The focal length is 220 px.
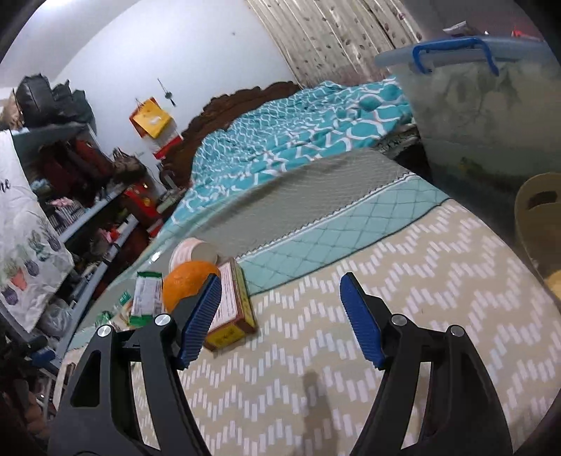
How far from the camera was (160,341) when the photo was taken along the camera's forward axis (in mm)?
61

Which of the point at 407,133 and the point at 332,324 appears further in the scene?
the point at 407,133

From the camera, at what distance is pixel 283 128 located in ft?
4.04

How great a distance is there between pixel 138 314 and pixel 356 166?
437mm

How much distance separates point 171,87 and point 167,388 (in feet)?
8.39

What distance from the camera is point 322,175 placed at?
0.42 m

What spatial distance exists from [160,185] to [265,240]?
2.28 m

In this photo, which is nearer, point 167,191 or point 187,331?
point 187,331

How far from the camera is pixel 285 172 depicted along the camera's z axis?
0.47 meters

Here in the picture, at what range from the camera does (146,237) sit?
189.3 centimetres

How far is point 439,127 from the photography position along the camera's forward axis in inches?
12.09

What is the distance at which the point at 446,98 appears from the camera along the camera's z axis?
0.780 feet

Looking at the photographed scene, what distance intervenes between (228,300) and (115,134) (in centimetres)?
263.2

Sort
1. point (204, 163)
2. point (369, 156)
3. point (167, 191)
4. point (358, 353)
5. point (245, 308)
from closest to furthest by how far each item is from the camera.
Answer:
point (358, 353)
point (245, 308)
point (369, 156)
point (204, 163)
point (167, 191)

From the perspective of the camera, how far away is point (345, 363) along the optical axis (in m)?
0.13

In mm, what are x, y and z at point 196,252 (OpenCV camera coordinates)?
(-135, 41, 327)

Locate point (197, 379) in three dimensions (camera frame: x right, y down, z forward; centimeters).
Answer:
(-8.8, 15.9, 17.3)

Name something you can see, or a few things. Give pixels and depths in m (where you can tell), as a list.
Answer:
- tan bin (540, 225)
- paper cup (193, 251): 0.326 m
- small flat box (231, 305): 0.207 m
